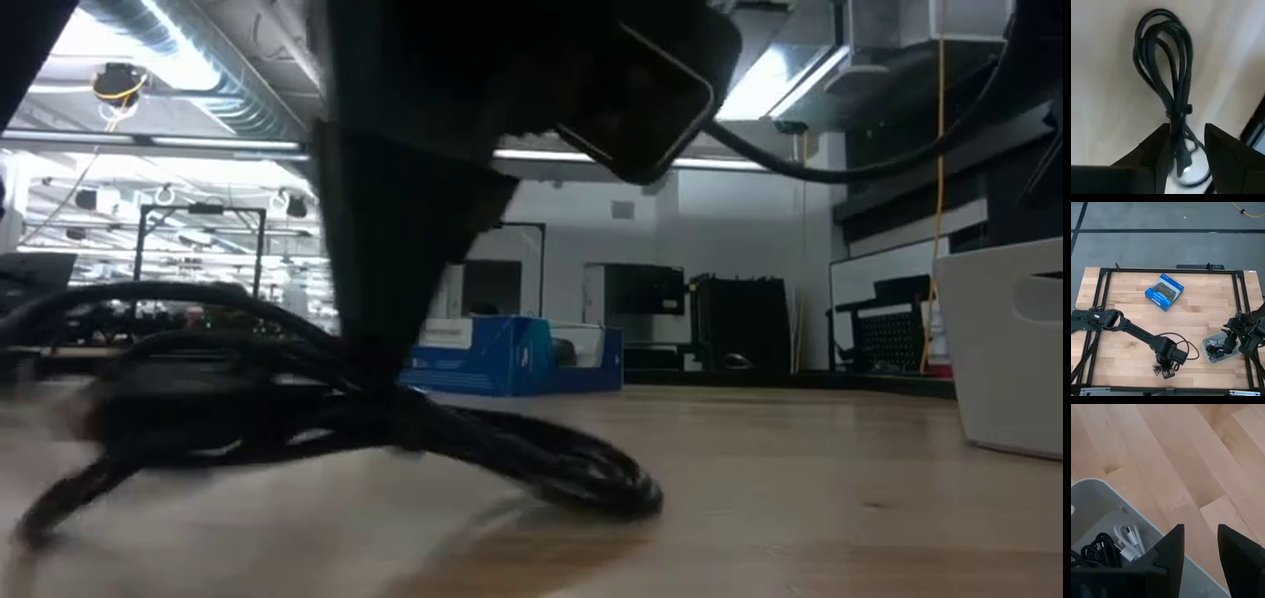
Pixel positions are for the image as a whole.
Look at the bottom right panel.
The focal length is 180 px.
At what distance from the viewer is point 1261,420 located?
295 mm

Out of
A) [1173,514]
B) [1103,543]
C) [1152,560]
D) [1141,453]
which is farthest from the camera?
[1141,453]

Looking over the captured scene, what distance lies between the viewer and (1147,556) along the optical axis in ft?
0.214

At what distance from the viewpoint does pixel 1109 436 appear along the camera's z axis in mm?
303

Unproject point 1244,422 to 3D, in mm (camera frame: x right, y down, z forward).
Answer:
(135, -138, 296)

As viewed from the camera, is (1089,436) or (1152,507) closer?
(1152,507)

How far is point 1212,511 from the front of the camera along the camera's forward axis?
9.68 inches

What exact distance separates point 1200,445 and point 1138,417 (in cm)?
12.1

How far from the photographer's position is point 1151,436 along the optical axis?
11.72 inches

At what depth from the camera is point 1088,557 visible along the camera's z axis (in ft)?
0.703

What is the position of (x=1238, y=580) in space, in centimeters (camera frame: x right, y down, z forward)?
(3.0, 3.4, 7.2)

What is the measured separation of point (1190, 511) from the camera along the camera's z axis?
248 mm

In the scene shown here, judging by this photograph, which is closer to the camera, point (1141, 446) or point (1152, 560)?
point (1152, 560)

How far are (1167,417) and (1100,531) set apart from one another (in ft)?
0.714

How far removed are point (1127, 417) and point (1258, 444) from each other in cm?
22.8

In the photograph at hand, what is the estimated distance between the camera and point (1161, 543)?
76mm

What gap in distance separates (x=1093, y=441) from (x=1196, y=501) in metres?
0.196
